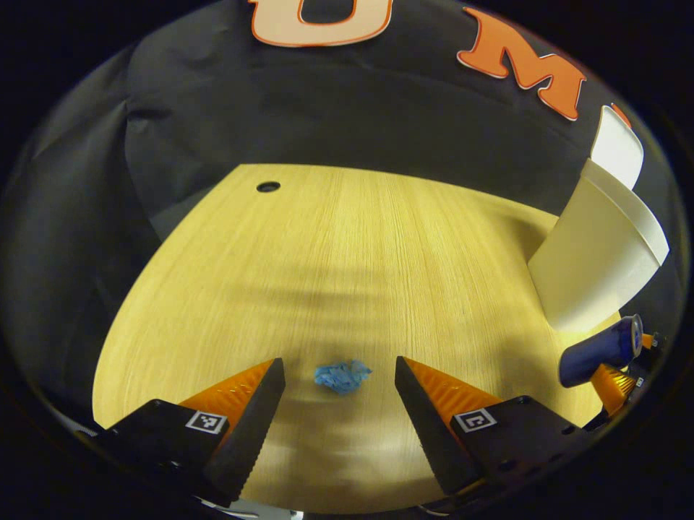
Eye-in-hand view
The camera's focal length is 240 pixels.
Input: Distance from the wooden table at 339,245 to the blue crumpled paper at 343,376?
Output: 20.6 centimetres.
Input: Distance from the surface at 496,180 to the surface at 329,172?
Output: 46.0 centimetres.
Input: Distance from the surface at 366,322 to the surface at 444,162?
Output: 49.1 centimetres.
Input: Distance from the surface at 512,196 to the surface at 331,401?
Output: 73.6 centimetres.
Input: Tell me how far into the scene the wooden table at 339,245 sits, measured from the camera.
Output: 33.4 centimetres.
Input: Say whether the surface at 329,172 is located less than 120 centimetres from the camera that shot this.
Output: Yes.
